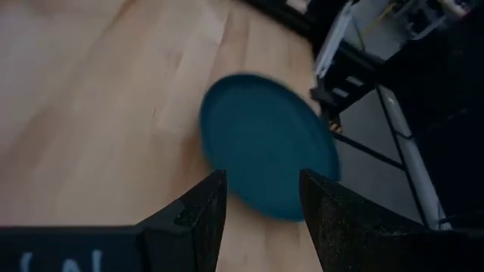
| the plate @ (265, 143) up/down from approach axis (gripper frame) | 59 millimeters down. |
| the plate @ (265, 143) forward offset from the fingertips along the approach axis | 199 millimeters. |
